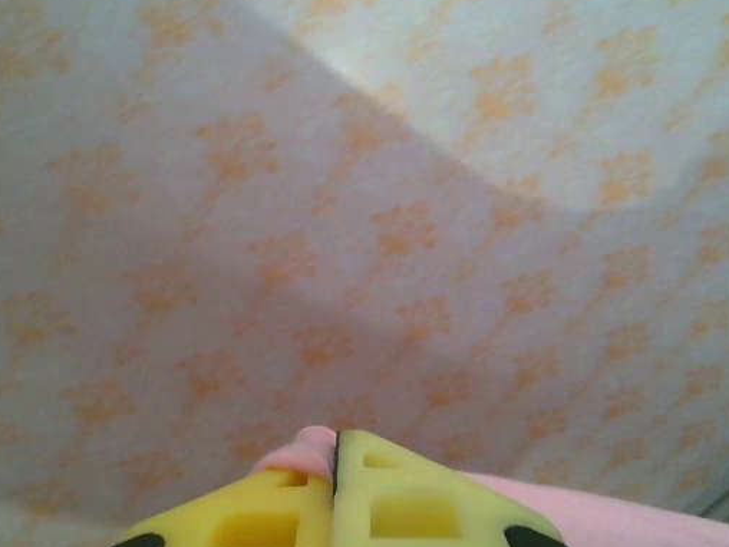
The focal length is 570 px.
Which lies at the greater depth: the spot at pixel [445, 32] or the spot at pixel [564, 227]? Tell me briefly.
The more distant is the spot at pixel [564, 227].
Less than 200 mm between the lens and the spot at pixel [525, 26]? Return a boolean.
false
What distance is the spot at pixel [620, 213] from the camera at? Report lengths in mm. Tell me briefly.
About 485 mm.
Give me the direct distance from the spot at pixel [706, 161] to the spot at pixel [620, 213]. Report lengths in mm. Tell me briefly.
Straight line: 80 mm.
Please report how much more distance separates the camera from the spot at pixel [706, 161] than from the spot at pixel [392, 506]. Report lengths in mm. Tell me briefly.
The spot at pixel [706, 161] is 409 mm farther back.
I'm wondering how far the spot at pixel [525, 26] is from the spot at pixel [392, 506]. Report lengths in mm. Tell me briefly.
I'd say 375 mm.
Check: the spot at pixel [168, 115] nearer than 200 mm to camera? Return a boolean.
false
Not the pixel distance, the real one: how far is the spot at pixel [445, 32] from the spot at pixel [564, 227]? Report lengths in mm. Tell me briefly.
200 mm
